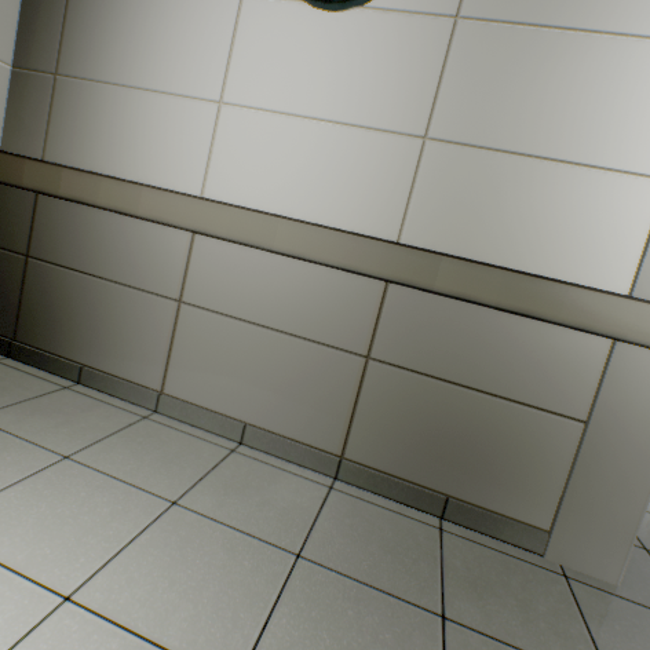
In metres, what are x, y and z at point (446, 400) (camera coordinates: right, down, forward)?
(0.54, 0.33, 1.99)

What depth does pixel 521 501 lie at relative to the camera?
6.46 ft

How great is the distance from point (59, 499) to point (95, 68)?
208 cm

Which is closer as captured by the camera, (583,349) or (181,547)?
(181,547)

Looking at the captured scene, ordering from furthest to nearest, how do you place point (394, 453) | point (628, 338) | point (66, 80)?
point (66, 80) → point (394, 453) → point (628, 338)

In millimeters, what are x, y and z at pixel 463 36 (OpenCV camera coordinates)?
(577, -1210, 1789)

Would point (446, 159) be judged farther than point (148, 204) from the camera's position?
No

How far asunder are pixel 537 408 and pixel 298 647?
4.22 feet

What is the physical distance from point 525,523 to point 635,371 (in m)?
0.79

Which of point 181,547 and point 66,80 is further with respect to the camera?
point 66,80

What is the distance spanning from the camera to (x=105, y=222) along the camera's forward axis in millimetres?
2299

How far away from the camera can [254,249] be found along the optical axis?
2.12 metres

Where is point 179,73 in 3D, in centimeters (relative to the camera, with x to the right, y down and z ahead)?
(-72, -125, 210)

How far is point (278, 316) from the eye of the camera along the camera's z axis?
83.8 inches

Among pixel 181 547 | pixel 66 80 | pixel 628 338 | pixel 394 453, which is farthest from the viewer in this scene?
pixel 66 80

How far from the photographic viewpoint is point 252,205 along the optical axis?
6.87ft

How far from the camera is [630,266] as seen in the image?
1.76m

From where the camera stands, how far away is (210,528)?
5.24ft

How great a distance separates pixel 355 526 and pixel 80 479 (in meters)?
1.08

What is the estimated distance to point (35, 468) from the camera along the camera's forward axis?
1.66 metres

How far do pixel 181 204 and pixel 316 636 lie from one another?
182cm

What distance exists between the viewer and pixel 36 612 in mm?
1140

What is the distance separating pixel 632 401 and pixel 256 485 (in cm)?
157
